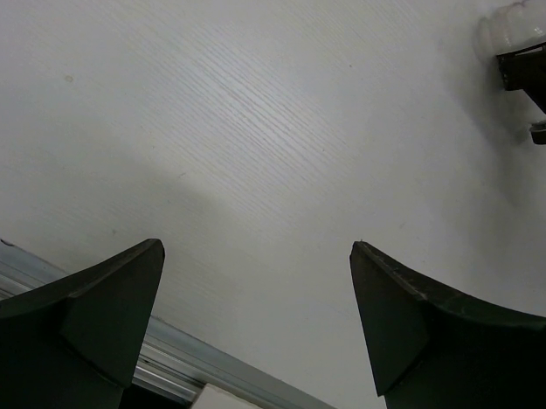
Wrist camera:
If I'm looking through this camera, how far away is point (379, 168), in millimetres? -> 349 mm
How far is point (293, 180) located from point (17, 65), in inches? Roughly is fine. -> 9 in
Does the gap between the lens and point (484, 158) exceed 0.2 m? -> Yes
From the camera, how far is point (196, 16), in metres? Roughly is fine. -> 0.28 m
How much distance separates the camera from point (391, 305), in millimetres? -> 101 mm
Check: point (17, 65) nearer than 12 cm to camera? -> No
